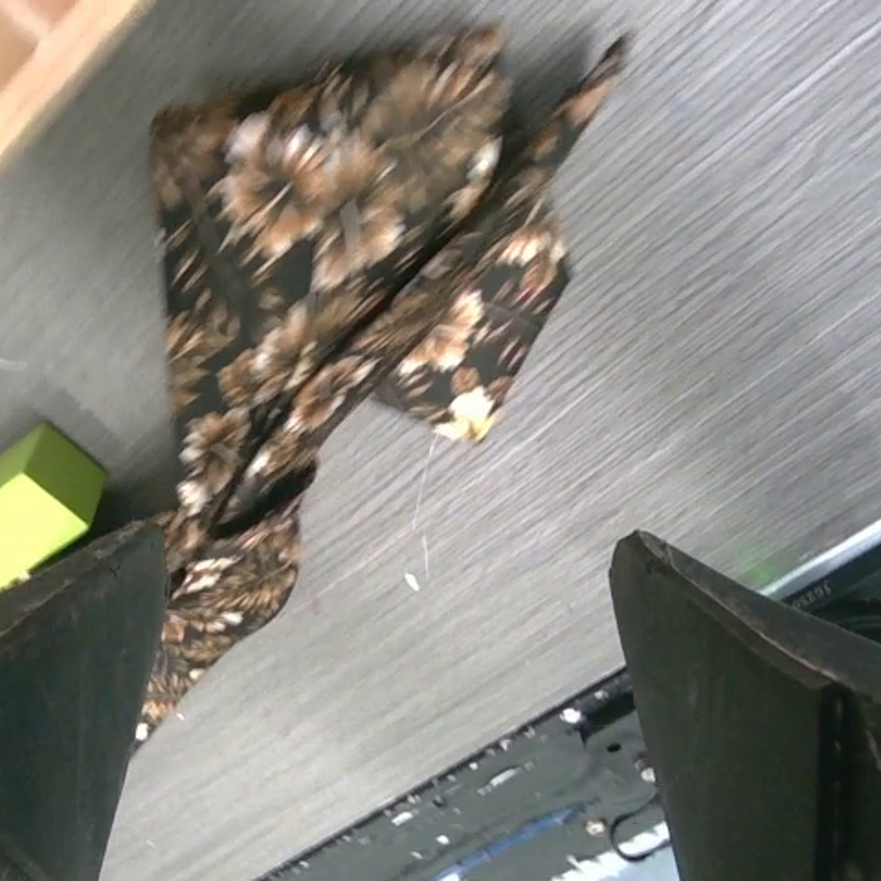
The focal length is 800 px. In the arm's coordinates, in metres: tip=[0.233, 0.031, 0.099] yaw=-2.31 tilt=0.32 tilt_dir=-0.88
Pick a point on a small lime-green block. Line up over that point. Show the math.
Small lime-green block: at (15, 512)
Where the gripper would land: (377, 374)
Gap right in the picture ≈ -0.100 m
Gap up in the picture ≈ -0.034 m
Picture right, in the arm's axes = (cos(yaw), sin(yaw)) = (cos(-2.31), sin(-2.31)) = (-0.674, -0.739)
Picture up, in the arm's axes = (-sin(yaw), cos(yaw)) = (0.739, -0.674)
Move = gap right × picture right + gap up × picture up = -0.100 × (-0.674, -0.739) + (-0.034) × (0.739, -0.674) = (0.042, 0.097) m
Goal = tip + move = (0.233, 0.031) + (0.042, 0.097) = (0.275, 0.128) m
Length of the move = √(0.042² + 0.097²) = 0.106 m
Lined up already (within 0.02 m)? 0.106 ≥ 0.02, so no
